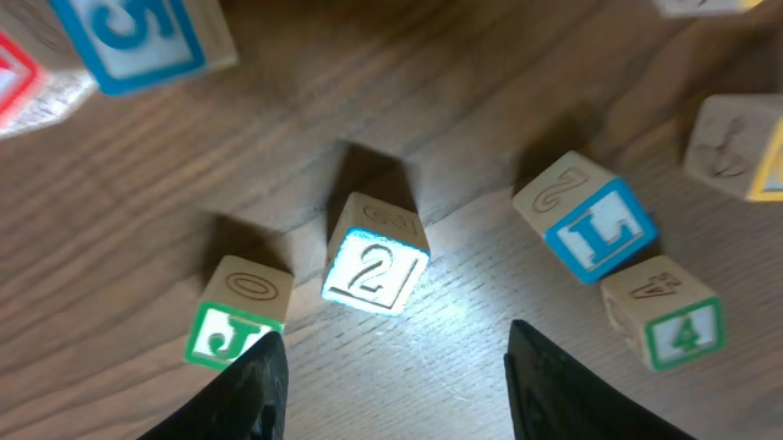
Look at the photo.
<question>Say whether the green block at pixel (683, 334) is less than 6.9 centimetres from the pincer tips.</question>
<answer>no</answer>
